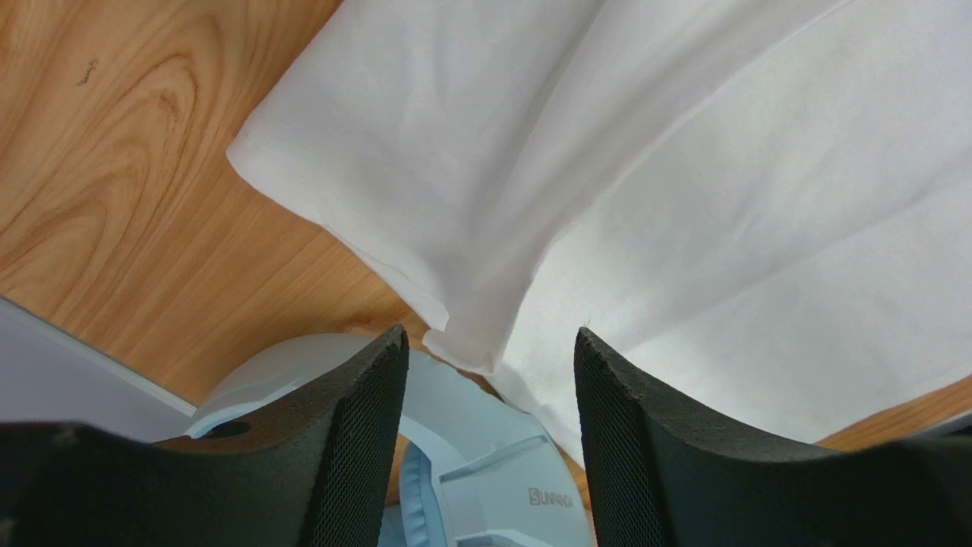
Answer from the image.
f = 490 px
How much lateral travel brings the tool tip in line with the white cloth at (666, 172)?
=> Right by 68 mm
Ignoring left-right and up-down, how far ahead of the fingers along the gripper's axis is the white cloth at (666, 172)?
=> 74 mm
